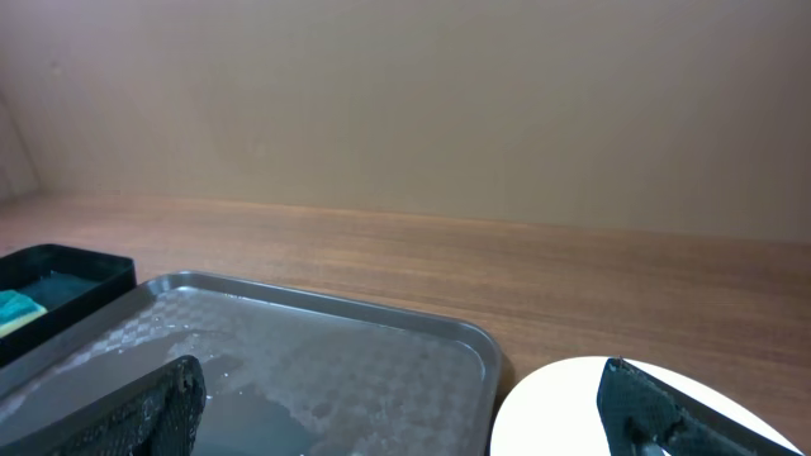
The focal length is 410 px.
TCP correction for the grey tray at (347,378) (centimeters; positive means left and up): [4.6, -18.5]
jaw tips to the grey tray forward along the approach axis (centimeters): 18.6
